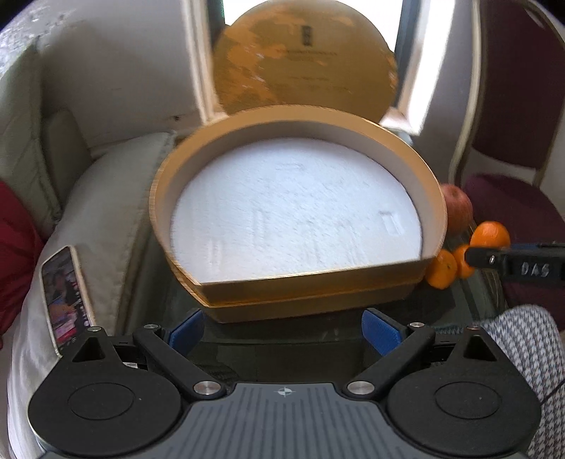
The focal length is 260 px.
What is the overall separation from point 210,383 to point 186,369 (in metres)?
0.010

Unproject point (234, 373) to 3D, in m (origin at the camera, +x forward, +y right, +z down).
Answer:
(0.264, -0.057, 0.139)

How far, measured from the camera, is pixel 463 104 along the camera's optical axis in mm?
441

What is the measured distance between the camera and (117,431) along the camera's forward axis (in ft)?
0.121

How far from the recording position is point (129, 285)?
0.321 meters

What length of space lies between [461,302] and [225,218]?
0.347 metres

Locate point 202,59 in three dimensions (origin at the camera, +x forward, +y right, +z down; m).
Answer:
(0.431, -0.178, -0.400)

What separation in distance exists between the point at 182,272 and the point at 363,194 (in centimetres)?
27.7

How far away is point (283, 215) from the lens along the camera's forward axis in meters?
0.346

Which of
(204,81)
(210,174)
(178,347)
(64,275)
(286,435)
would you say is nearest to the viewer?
(286,435)

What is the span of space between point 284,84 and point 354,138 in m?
0.164

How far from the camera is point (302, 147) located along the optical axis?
1.421ft

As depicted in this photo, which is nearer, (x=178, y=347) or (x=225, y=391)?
(x=225, y=391)

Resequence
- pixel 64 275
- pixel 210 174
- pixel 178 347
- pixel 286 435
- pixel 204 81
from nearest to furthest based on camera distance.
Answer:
pixel 286 435
pixel 178 347
pixel 64 275
pixel 210 174
pixel 204 81

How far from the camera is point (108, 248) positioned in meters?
0.320

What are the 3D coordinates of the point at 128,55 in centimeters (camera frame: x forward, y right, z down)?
(35.5, -32.5, -39.7)

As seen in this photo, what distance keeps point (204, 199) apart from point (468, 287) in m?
0.411

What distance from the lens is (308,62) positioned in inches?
15.71

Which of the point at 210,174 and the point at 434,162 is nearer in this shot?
the point at 210,174

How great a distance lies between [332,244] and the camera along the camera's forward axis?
0.320 metres

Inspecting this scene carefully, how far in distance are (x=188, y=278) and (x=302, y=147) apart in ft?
1.043

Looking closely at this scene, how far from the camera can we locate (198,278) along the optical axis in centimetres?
29.0

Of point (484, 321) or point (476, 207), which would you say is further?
point (476, 207)
